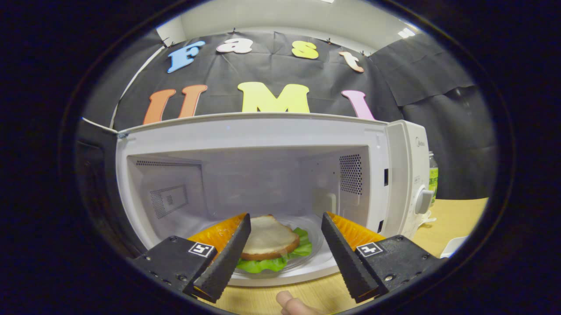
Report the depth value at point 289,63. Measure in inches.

about 24.2 inches

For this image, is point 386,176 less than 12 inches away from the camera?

yes

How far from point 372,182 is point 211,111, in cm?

about 58.2 centimeters

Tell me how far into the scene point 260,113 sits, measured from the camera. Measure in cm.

about 10.8 centimeters

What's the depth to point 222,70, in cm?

about 51.6 centimeters

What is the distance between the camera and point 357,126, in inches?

about 5.0 inches

